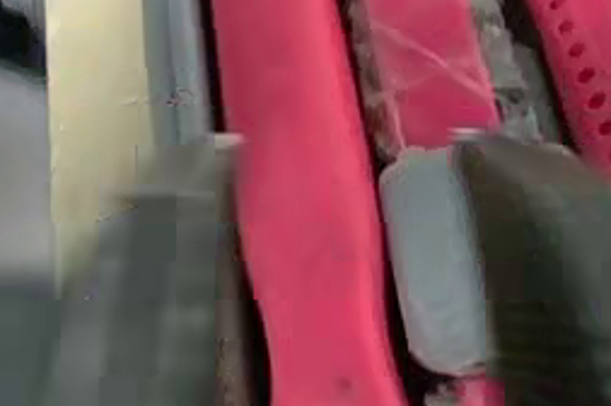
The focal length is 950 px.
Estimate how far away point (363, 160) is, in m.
0.140
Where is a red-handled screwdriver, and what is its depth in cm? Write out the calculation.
Pixel: (305, 192)
Edges: (261, 314), (386, 297)
Size in the image = sqrt((386 - 261)^2 + (314 - 297)^2) = 126 px
Physical size ≈ 1.7 cm
Distance from the camera = focal length * physical size / size in the image = 950 * 1.7 / 126 = 12.8 cm
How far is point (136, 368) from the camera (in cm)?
6.3
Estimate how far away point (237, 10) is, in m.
0.154
